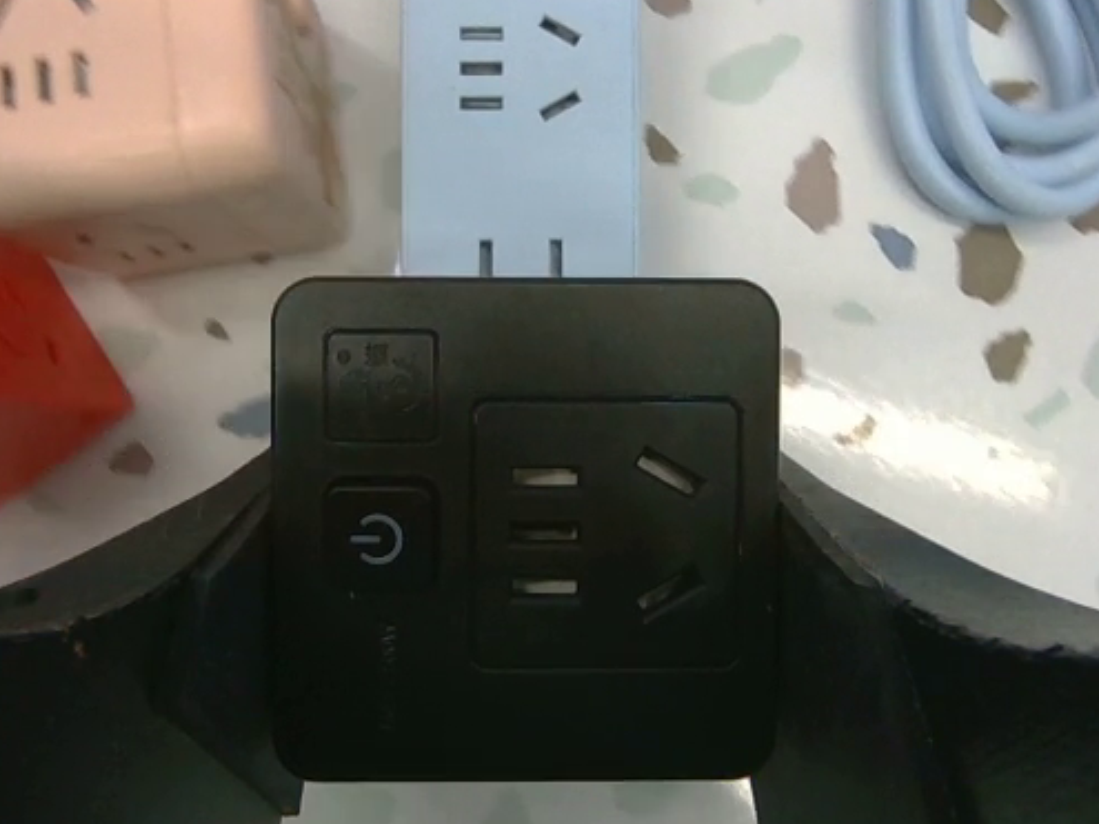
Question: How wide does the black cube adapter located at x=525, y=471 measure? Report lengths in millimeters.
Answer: ~57 mm

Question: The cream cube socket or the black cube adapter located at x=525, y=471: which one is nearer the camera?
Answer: The black cube adapter

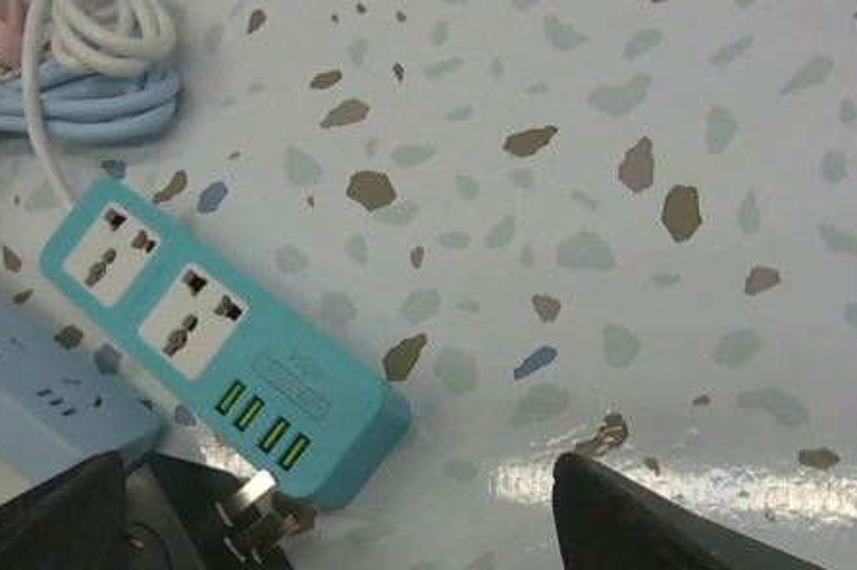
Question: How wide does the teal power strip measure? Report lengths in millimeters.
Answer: ~48 mm

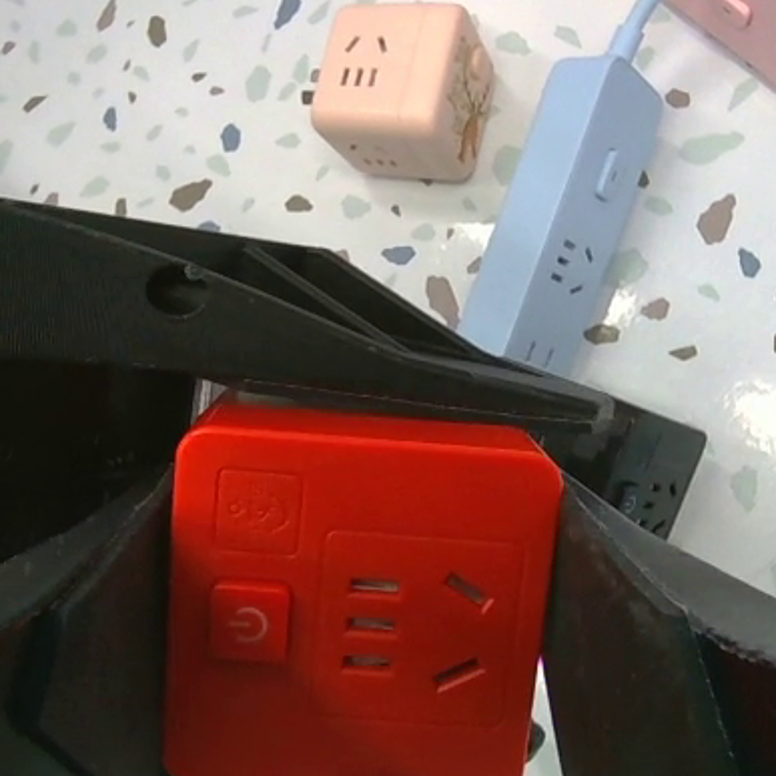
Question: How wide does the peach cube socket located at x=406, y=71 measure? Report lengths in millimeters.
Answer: ~75 mm

